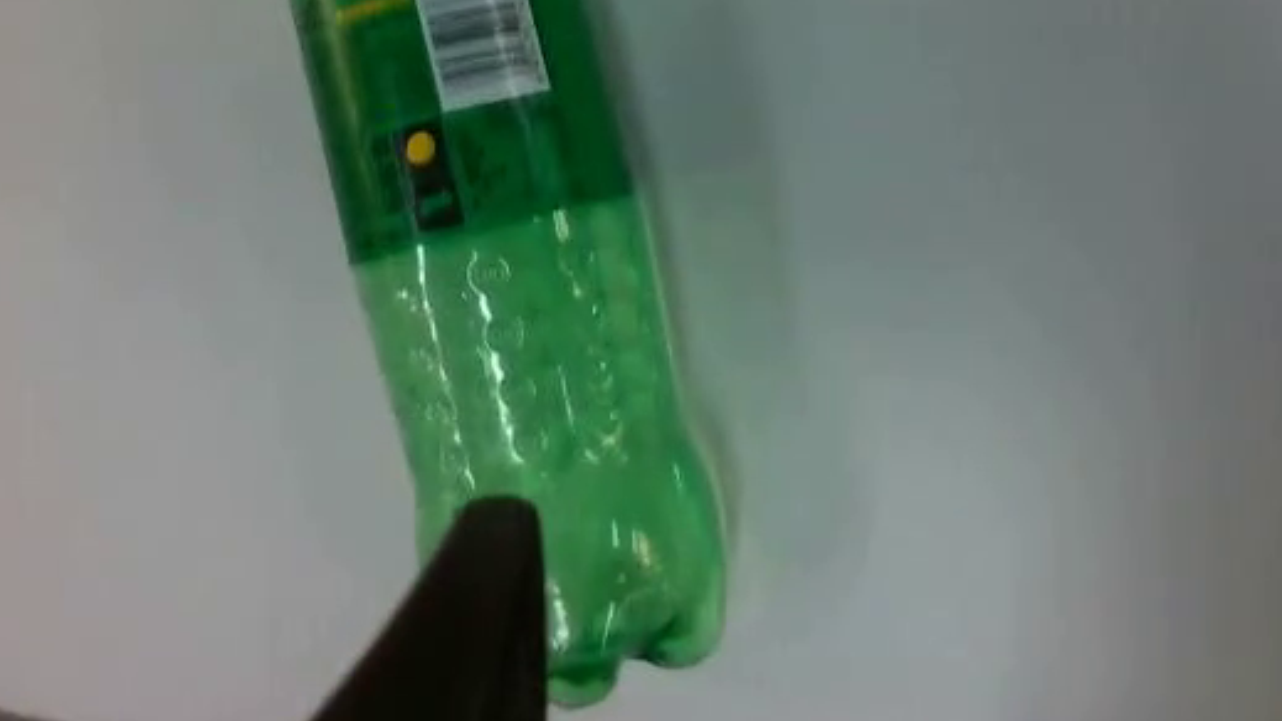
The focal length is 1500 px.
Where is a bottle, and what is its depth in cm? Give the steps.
Position in the image: (490, 206)
Endpoints: (332, 182), (610, 110)
Apparent span = √((610 − 332)² + (182 − 110)²) = 287 px
Actual span ≈ 6.1 cm
Distance from the camera = focal length × actual span ÷ apparent span = 1500 × 6.1 ÷ 287 = 31.9 cm
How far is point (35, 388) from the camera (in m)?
0.386
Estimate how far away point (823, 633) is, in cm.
33.9
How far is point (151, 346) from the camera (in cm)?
37.8
